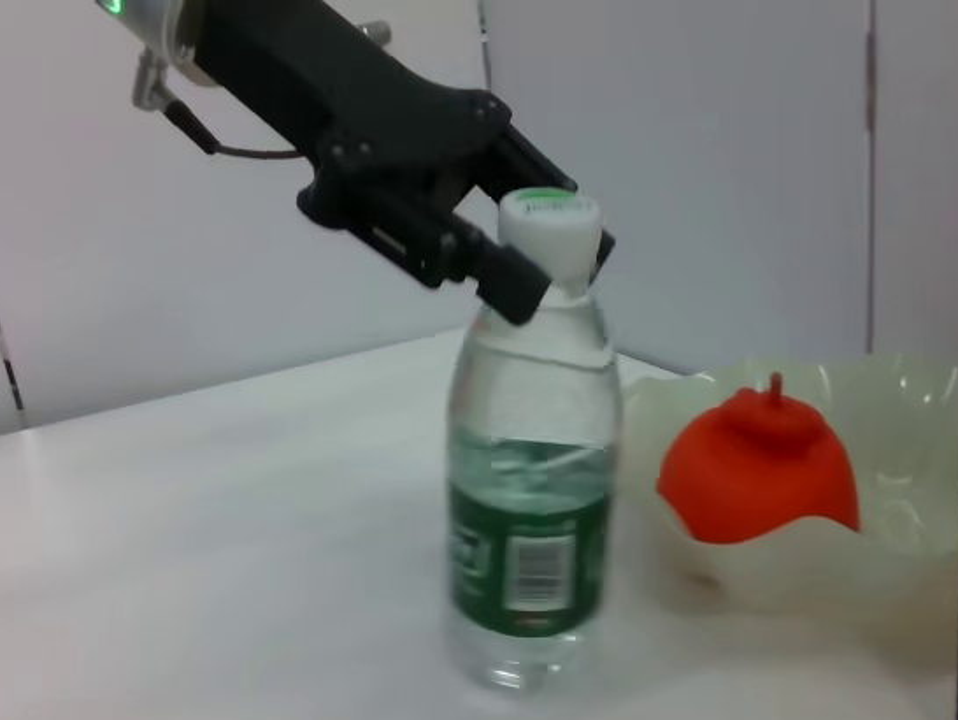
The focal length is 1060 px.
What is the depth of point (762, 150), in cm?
60.0
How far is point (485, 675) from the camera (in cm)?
40.1
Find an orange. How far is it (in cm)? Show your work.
Pixel: (755, 466)
Edges: (660, 468), (845, 449)
Size in the image = sqrt((845 - 660)^2 + (468 - 449)^2) = 186 px
True size ≈ 7.7 cm
Depth = focal length * true size / size in the image = 1060 * 7.7 / 186 = 43.9 cm
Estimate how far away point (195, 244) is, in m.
0.790
